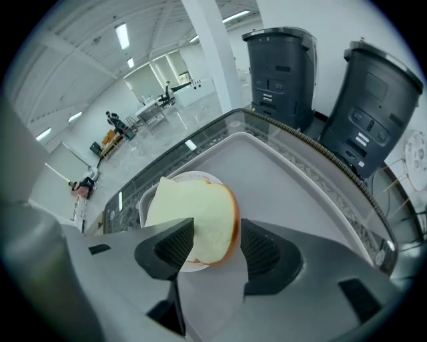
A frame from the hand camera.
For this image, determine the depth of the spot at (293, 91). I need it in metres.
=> 0.57m
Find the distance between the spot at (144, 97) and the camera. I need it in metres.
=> 4.09m
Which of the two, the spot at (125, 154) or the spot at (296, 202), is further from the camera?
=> The spot at (125, 154)
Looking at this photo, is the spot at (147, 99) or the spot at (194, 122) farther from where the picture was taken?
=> The spot at (147, 99)
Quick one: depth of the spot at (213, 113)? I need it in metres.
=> 2.33m
